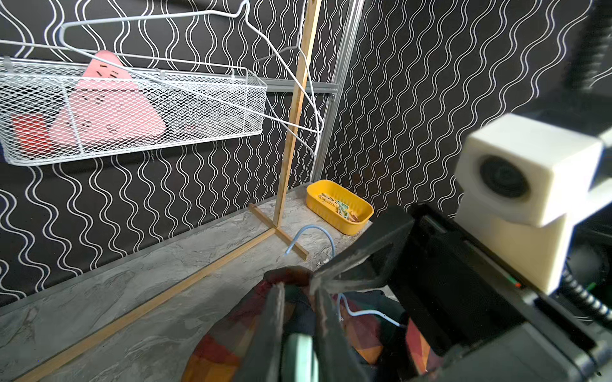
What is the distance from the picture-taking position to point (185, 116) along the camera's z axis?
1.226 feet

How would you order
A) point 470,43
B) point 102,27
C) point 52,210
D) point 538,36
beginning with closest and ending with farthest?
point 102,27 → point 52,210 → point 538,36 → point 470,43

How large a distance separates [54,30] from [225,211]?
20.30 inches

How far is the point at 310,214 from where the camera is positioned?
797mm

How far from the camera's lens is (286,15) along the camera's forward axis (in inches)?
23.15

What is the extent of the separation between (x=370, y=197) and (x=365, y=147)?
7.64 inches

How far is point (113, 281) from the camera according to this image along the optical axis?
1.511 ft

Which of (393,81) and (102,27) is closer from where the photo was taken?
(102,27)

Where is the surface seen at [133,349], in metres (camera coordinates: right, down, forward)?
(-0.295, 0.277, 0.375)

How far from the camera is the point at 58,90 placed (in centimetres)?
26.0

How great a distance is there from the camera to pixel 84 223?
1.463 ft

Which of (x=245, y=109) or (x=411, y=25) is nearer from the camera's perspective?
(x=245, y=109)

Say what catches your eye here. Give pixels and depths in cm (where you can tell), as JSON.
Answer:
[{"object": "mint clothespin", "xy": [300, 355], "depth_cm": 6.3}, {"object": "thin wire hanger", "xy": [364, 313]}]

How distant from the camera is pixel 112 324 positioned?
1.281 ft

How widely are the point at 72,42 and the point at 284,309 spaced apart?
1.651 feet

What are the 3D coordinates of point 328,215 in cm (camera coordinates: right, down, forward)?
(9.5, 11.7, 75.8)

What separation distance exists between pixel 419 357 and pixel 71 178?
63.0 cm

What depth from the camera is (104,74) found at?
31.8 cm
